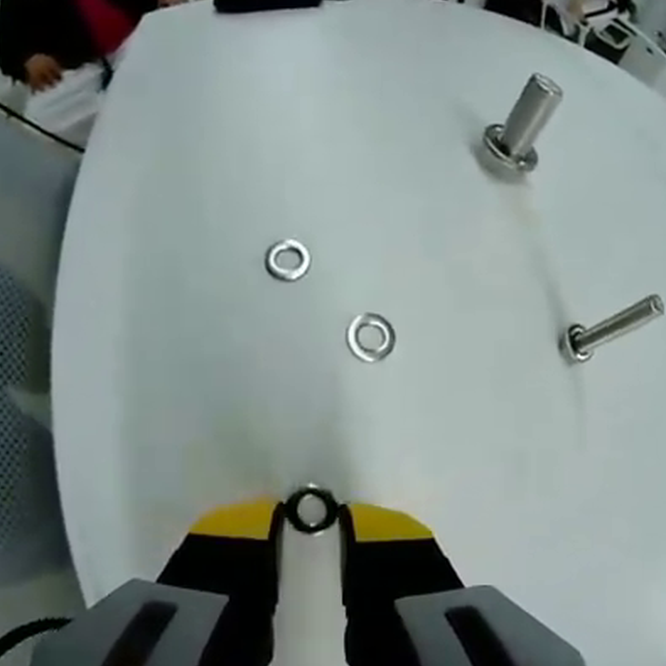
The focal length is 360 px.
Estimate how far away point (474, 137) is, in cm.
17.3
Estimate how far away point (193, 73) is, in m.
0.195
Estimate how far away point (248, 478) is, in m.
0.126
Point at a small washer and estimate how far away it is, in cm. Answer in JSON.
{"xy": [285, 273], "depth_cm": 14.7}
